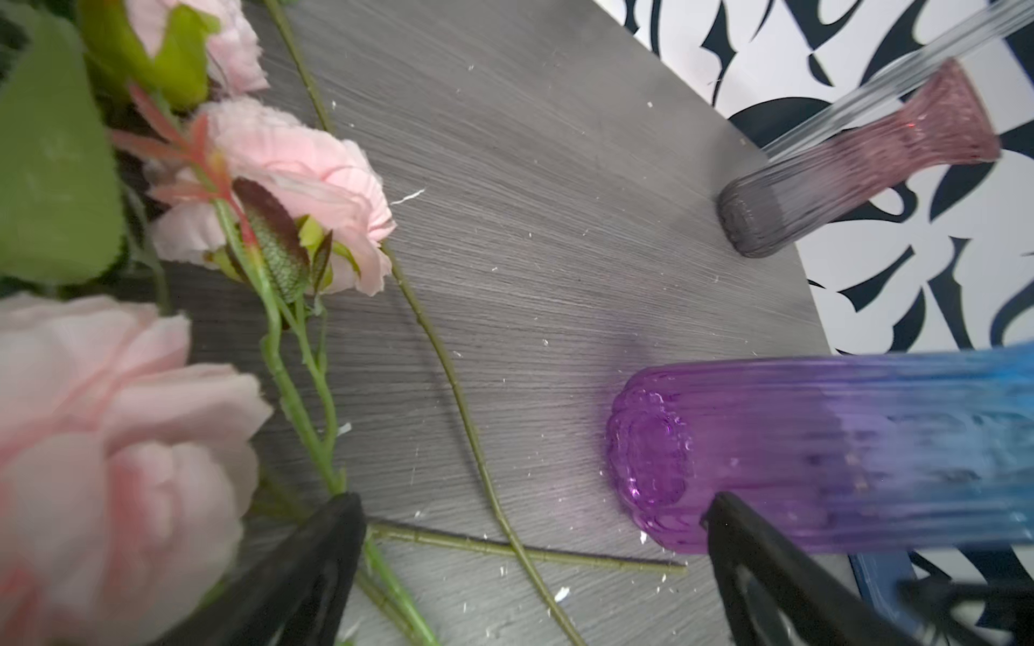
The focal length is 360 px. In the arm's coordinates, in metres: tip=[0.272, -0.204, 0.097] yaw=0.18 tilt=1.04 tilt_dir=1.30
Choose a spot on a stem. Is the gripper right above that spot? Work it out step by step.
Stem: at (385, 530)
Going straight down, the gripper lands at: (409, 506)
Gap right in the picture ≈ -0.008 m
Gap up in the picture ≈ -0.008 m
Picture right, in the arm's axes = (cos(yaw), sin(yaw)) = (cos(0.18), sin(0.18)) = (0.984, 0.179)
Picture up, in the arm's axes = (-sin(yaw), cos(yaw)) = (-0.179, 0.984)
Move = gap right × picture right + gap up × picture up = -0.008 × (0.984, 0.179) + (-0.008) × (-0.179, 0.984) = (-0.006, -0.009) m
New position = tip + move = (0.272, -0.204) + (-0.006, -0.009) = (0.266, -0.213) m
Distance to move = √((-0.006)² + (-0.009)²) = 0.011 m
Lined up (within 0.02 m)? 0.011 < 0.02, so yes
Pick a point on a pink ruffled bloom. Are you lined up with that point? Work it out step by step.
Pink ruffled bloom: at (131, 465)
Going straight down, the gripper lands at: (409, 506)
Gap right in the picture ≈ -0.079 m
Gap up in the picture ≈ 0.011 m
Picture right, in the arm's axes = (cos(yaw), sin(yaw)) = (cos(0.18), sin(0.18)) = (0.984, 0.179)
Picture up, in the arm's axes = (-sin(yaw), cos(yaw)) = (-0.179, 0.984)
Move = gap right × picture right + gap up × picture up = -0.079 × (0.984, 0.179) + 0.011 × (-0.179, 0.984) = (-0.080, -0.003) m
New position = tip + move = (0.272, -0.204) + (-0.080, -0.003) = (0.192, -0.207) m
Distance to move = √((-0.080)² + (-0.003)²) = 0.080 m
Lined up (within 0.02 m)? 0.080 ≥ 0.02, so no
